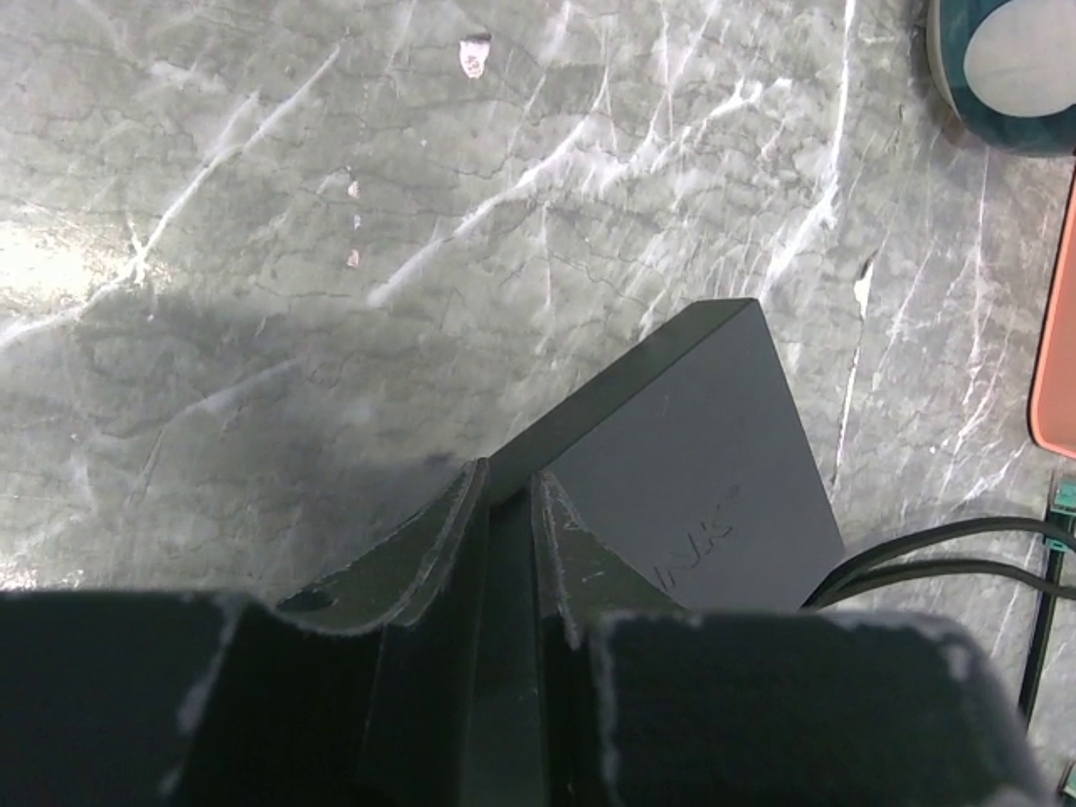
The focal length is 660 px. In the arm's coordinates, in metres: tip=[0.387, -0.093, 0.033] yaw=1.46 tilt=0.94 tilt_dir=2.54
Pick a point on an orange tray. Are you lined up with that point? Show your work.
Orange tray: at (1054, 374)
Where the gripper would land if it went straight down: (501, 483)
Offset right in the picture ≈ 0.328 m
Offset up in the picture ≈ 0.021 m
Picture right, in the arm's axes = (cos(yaw), sin(yaw)) = (cos(1.46), sin(1.46)) = (0.111, 0.994)
Picture up, in the arm's axes = (-sin(yaw), cos(yaw)) = (-0.994, 0.111)
Move = offset right * picture right + offset up * picture up = 0.328 * (0.111, 0.994) + 0.021 * (-0.994, 0.111) = (0.016, 0.328) m
Goal = tip + move = (0.387, -0.093) + (0.016, 0.328) = (0.403, 0.235) m
Distance to move = sqrt(0.016^2 + 0.328^2) = 0.328 m
Lined up (within 0.02 m)? 0.328 >= 0.02, so no
